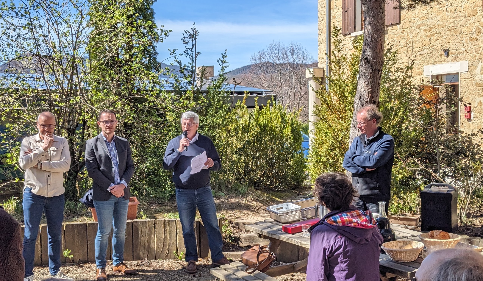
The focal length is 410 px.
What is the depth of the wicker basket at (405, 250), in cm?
318.0
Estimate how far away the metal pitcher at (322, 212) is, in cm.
353.5
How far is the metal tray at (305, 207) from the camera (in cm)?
431.6
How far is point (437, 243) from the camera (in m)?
3.23
